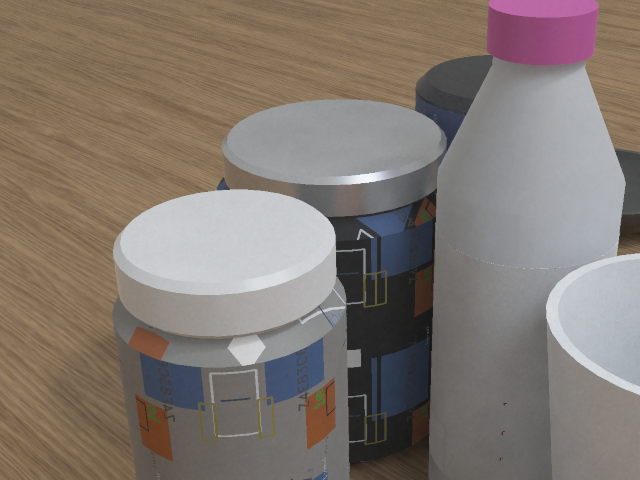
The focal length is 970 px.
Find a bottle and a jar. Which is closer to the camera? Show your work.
Bottle: at (515, 238), depth ≈ 27.3 cm
Jar: at (233, 340), depth ≈ 22.5 cm
Comparison: 22.5 < 27.3
Closer to the camera: jar
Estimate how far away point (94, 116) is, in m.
0.704
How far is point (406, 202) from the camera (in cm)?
31.3
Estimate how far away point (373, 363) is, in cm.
33.0
